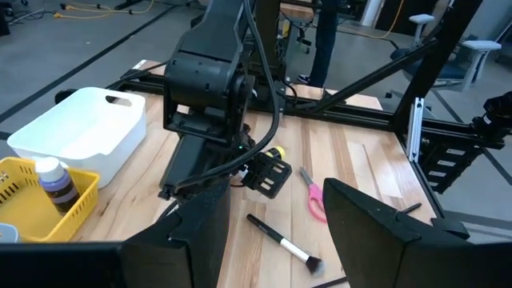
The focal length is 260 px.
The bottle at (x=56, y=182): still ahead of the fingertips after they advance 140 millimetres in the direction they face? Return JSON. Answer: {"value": true}
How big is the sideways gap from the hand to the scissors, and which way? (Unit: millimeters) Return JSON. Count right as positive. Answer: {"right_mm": 94}
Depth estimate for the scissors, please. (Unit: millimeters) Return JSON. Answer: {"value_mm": 472}
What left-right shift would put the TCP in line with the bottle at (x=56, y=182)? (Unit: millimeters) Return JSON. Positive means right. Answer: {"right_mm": -280}
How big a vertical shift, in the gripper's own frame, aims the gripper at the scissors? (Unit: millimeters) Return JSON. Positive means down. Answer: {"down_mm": 195}
